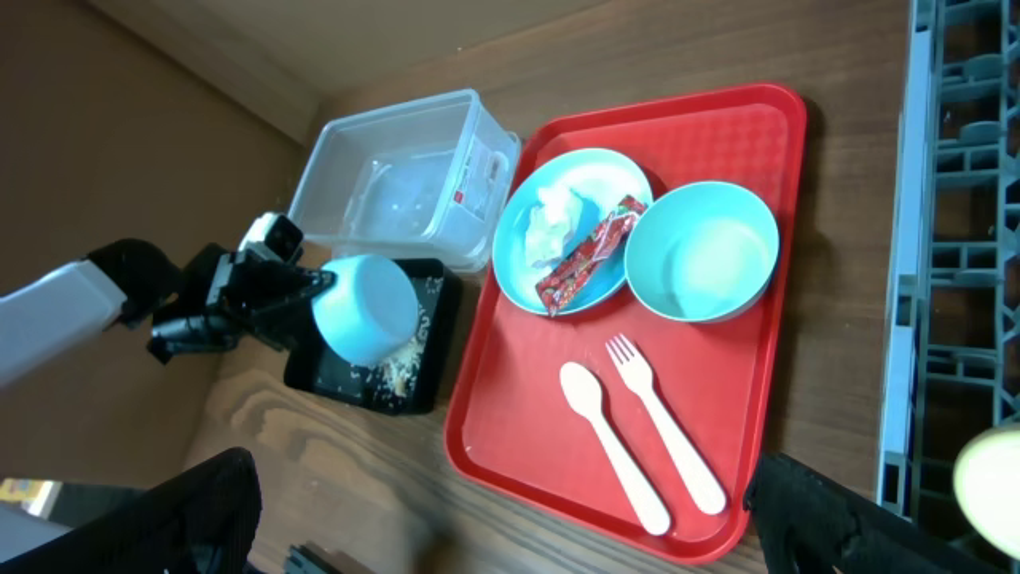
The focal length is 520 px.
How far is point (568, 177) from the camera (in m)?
0.568
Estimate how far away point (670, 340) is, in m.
0.444
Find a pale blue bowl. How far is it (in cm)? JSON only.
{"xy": [703, 244], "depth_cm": 45.3}
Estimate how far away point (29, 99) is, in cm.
74.1
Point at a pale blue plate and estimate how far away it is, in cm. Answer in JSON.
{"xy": [596, 172], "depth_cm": 54.7}
